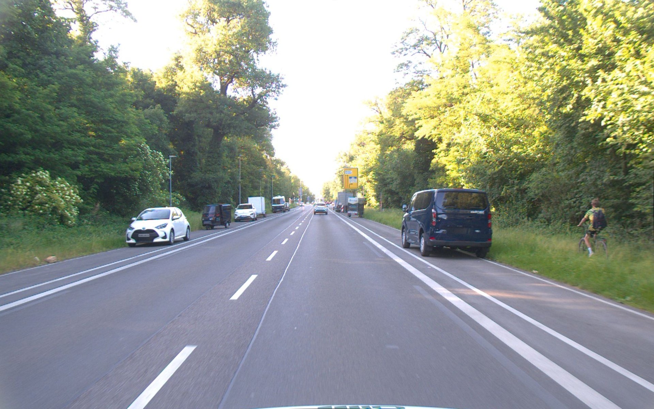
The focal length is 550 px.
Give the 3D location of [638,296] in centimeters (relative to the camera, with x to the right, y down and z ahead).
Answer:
(528, 156, 950)

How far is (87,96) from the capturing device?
99.9 feet

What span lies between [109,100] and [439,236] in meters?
23.8

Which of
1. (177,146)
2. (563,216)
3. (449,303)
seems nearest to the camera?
(449,303)

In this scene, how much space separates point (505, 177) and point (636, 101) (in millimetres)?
14091

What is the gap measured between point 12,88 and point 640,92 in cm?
2172

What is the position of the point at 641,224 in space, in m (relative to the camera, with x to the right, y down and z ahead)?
(10.90, 0.79, 19.40)

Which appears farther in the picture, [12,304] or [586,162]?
[586,162]

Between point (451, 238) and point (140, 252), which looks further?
point (140, 252)

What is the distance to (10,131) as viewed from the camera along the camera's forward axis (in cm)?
2926

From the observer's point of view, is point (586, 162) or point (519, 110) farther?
point (519, 110)

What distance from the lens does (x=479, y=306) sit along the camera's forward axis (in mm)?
8524

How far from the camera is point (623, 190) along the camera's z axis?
1909 cm

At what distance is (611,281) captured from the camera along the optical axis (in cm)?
1054

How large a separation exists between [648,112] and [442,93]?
2847 cm

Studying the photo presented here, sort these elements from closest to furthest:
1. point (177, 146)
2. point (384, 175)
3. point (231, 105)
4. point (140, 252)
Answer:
point (140, 252) < point (231, 105) < point (177, 146) < point (384, 175)

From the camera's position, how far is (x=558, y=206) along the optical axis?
25.8 metres

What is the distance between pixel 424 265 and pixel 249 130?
5030 cm

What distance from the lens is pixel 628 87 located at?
56.7 ft

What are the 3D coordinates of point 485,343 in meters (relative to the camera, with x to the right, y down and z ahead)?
(1.74, 1.53, 6.23)

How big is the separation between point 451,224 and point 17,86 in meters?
21.9

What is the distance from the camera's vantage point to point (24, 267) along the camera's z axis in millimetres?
14758

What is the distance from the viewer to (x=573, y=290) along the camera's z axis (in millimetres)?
10413
